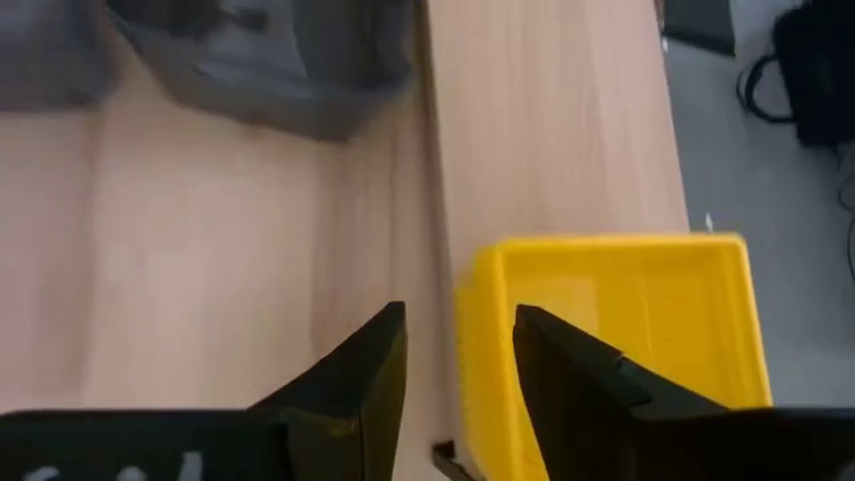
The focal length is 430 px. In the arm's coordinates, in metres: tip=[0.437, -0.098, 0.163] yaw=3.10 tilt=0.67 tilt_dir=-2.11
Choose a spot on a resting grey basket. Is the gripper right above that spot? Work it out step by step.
Resting grey basket: pixel (283, 48)
Where the gripper would land: (345, 327)
Offset right in the picture ~ -0.049 m
Offset up in the picture ~ 0.174 m
Picture right, in the arm's axes = (cos(yaw), sin(yaw)) = (cos(3.10), sin(3.10)) = (-0.999, 0.042)
Picture up, in the arm's axes = (-sin(yaw), cos(yaw)) = (-0.042, -0.999)
Move = offset right * picture right + offset up * picture up = -0.049 * (-0.999, 0.042) + 0.174 * (-0.042, -0.999) = (0.042, -0.176) m
Goal = tip + move = (0.437, -0.098) + (0.042, -0.176) = (0.479, -0.274) m
Distance to move = sqrt(0.042**2 + (-0.176)**2) = 0.181 m
Lined up (within 0.02 m)? 0.181 >= 0.02, so no
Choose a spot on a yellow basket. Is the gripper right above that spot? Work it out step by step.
Yellow basket: pixel (655, 293)
Where the gripper would land: (345, 327)
Offset right in the picture ~ 0.164 m
Offset up in the picture ~ 0.020 m
Picture right, in the arm's axes = (cos(yaw), sin(yaw)) = (cos(3.10), sin(3.10)) = (-0.999, 0.042)
Picture up, in the arm's axes = (-sin(yaw), cos(yaw)) = (-0.042, -0.999)
Move = offset right * picture right + offset up * picture up = 0.164 * (-0.999, 0.042) + 0.020 * (-0.042, -0.999) = (-0.165, -0.013) m
Goal = tip + move = (0.437, -0.098) + (-0.165, -0.013) = (0.272, -0.111) m
Distance to move = sqrt((-0.165)**2 + (-0.013)**2) = 0.166 m
Lined up (within 0.02 m)? 0.166 >= 0.02, so no
